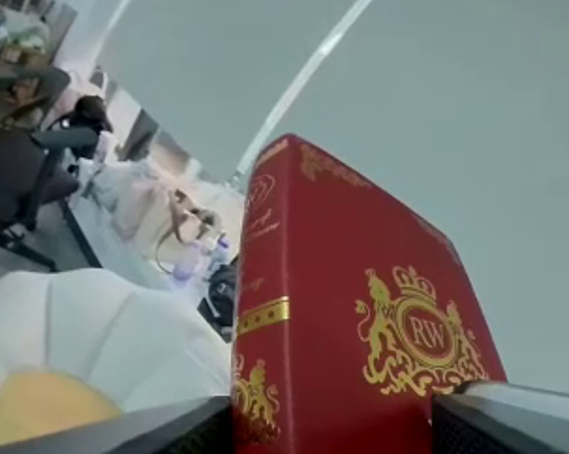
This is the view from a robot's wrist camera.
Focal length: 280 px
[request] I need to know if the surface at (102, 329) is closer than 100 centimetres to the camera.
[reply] Yes
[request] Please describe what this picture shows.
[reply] The picture shows a red, book-like object with a gold crest and the letters RW near the gripper, with a white ribbed object to the left and a cluttered room behind.
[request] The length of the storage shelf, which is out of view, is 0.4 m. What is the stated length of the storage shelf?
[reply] The stated length of the storage shelf is 0.4 m.
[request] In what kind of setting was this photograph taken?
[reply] It was taken indoors, in a cluttered room with a plain pale surface overhead or alongside.
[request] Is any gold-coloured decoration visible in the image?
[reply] Yes, there is.
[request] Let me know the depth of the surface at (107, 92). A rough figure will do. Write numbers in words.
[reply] One hundred sixty-seven centimetres
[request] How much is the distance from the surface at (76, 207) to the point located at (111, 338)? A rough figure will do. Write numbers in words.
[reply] Ninety-eight centimetres
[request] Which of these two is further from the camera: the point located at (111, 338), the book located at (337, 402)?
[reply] The point located at (111, 338)
